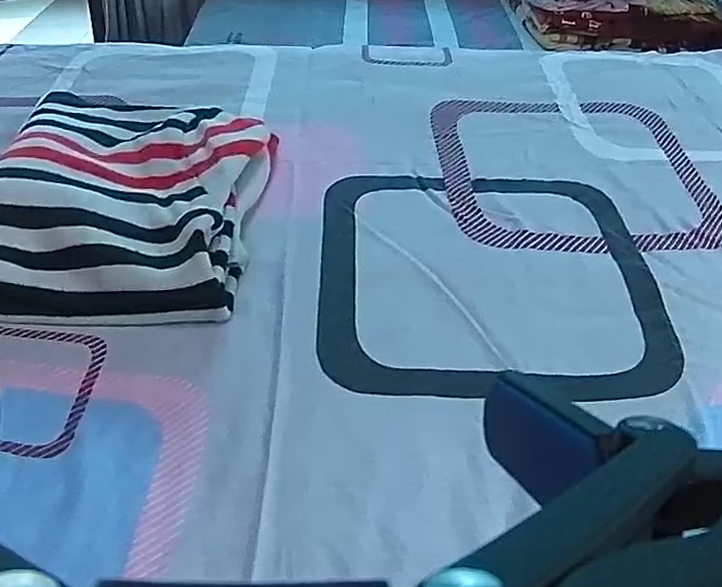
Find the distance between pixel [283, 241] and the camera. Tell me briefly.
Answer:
Around 23.5 inches.
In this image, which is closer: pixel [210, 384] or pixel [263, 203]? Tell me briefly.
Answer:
Pixel [210, 384] is nearer.
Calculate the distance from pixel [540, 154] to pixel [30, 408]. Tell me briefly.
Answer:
My estimate is 20.0 inches.
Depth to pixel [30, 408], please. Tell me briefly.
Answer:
Pixel [30, 408] sits about 18.1 inches away.
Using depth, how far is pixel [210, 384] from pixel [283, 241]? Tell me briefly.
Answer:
Just about 6.1 inches.
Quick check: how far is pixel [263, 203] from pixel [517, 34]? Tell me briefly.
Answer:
Best guess: 48.3 inches.
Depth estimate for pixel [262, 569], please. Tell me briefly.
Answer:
It's about 15.2 inches away.
